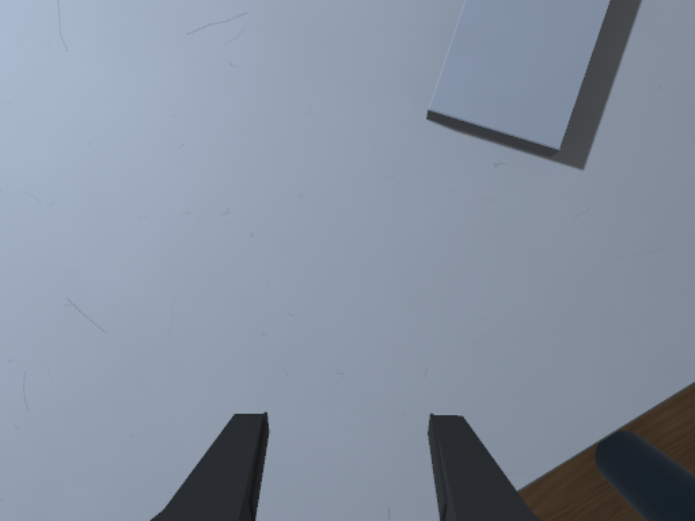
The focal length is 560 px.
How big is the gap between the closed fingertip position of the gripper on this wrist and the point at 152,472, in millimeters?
281

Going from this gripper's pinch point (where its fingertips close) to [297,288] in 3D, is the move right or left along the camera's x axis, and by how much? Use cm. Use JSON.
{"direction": "left", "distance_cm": 3.1}

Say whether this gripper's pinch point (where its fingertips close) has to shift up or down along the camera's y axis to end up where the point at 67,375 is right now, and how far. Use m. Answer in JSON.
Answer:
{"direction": "down", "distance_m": 0.039}

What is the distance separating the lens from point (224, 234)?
1.154ft

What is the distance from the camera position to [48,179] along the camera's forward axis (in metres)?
0.363

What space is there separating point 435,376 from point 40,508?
0.270 m

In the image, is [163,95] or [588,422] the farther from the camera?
[163,95]

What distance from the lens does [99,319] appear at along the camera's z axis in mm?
359

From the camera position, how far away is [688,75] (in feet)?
1.071

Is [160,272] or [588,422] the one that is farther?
[160,272]

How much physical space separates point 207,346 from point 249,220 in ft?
0.276

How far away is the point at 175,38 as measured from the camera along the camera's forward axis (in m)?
0.356

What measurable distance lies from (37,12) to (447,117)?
27.6 cm

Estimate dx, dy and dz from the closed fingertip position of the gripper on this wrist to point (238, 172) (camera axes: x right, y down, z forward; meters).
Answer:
(-0.069, -0.091, 0.228)

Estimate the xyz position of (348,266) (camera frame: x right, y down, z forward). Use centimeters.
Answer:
(0.0, 0.4, 34.4)

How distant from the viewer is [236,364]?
1.149 ft

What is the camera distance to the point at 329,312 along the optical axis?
34.5 cm

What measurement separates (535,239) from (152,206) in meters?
0.240

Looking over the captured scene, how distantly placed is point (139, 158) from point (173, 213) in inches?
1.67

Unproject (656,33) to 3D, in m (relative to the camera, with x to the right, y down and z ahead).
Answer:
(0.182, -0.134, 0.328)

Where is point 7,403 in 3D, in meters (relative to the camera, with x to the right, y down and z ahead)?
(-0.223, 0.094, 0.364)

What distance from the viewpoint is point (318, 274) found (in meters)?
0.346

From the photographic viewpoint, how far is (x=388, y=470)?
1.119 feet

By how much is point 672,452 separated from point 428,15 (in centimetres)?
87.3
